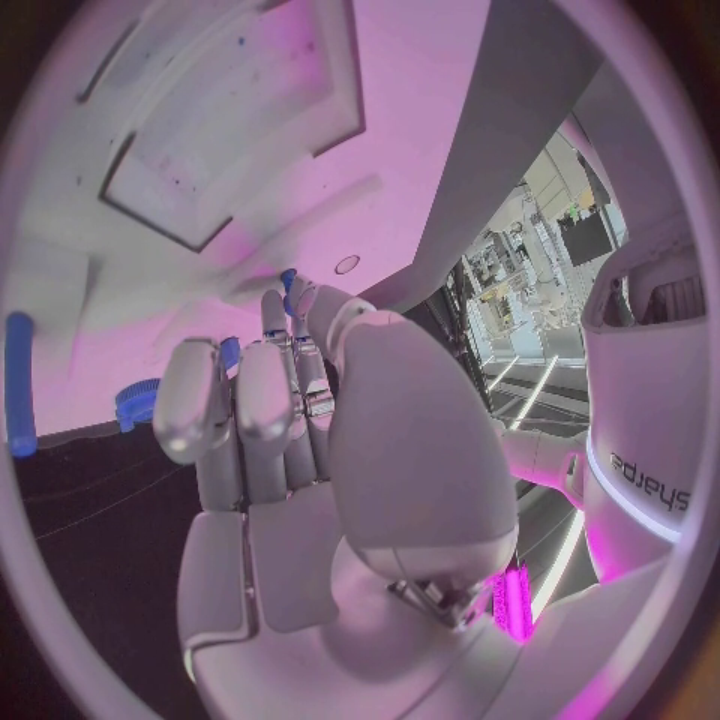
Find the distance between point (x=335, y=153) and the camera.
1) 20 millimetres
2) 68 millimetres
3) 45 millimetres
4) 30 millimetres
2
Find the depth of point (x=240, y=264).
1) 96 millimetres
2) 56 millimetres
1
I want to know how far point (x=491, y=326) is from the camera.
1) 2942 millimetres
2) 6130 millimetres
1
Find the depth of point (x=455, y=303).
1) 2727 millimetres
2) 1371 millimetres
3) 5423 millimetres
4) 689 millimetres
4
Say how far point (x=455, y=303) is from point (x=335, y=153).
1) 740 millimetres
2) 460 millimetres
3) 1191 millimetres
1
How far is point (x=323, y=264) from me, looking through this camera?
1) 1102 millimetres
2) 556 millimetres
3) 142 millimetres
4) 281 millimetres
3
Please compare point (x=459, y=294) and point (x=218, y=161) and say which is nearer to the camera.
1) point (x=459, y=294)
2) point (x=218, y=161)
2
